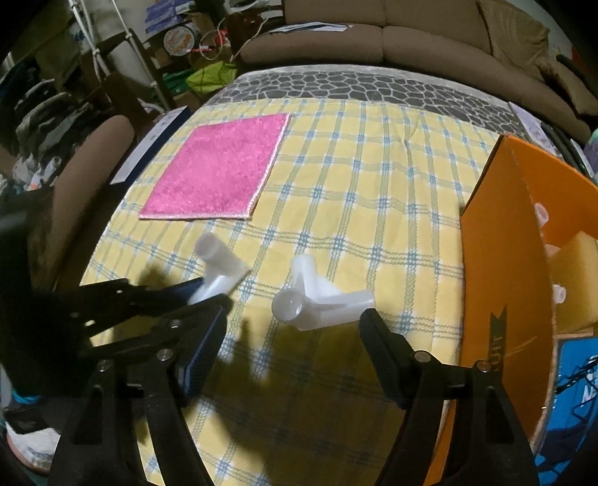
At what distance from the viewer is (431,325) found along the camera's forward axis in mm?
128

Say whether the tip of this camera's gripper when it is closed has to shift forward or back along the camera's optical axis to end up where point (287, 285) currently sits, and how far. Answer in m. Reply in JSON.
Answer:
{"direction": "forward", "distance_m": 0.032}

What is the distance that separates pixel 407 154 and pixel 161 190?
283 millimetres

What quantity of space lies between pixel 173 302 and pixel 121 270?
0.114 metres

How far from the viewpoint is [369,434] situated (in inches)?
4.02

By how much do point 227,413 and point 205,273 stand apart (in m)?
0.104

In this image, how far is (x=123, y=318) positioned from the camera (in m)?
0.126

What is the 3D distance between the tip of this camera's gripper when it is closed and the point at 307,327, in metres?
0.018

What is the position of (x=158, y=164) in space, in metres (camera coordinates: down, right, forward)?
(-0.124, -0.201, 0.282)

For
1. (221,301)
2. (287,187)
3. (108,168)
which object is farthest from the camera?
(108,168)

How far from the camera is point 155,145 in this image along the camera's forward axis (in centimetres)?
61.3

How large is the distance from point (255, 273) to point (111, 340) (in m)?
0.172

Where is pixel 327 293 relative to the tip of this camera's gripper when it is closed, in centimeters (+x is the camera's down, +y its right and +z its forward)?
(-0.7, 2.2, 2.0)

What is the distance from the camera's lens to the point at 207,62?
83.4 centimetres

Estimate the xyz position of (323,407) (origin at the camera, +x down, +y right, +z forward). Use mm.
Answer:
(99, 18, 117)

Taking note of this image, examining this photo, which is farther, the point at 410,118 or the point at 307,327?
the point at 410,118

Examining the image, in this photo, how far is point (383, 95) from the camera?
0.907 feet

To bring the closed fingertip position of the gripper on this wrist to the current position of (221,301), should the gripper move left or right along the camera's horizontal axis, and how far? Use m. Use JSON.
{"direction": "left", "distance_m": 0.052}

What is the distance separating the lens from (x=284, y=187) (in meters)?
0.206

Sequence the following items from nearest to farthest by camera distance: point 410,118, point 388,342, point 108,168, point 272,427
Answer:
point 388,342 → point 272,427 → point 410,118 → point 108,168

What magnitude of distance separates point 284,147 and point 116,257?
23.4cm

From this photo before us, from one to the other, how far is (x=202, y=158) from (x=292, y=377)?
25.6 centimetres

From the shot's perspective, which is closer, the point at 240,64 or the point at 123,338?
the point at 123,338

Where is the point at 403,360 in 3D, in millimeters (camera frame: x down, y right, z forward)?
(38, 37, 65)

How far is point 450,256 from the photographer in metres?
0.149

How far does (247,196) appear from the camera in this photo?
20.4 centimetres
